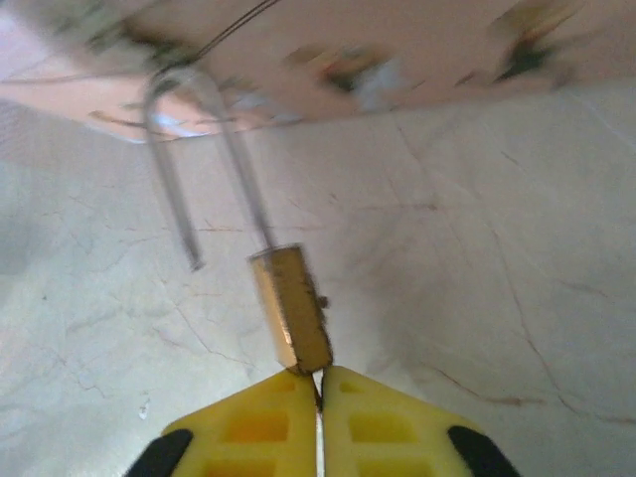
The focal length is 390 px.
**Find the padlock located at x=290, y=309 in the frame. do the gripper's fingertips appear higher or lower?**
Lower.

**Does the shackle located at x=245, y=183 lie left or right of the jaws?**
Left.

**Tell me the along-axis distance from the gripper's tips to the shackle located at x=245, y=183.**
3.4 inches.

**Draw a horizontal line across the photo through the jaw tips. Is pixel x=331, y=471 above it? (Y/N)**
N.

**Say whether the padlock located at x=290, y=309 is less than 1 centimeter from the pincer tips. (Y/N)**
N.

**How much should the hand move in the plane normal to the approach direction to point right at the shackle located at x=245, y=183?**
Left: 1.2 inches, up: 0.9 inches.

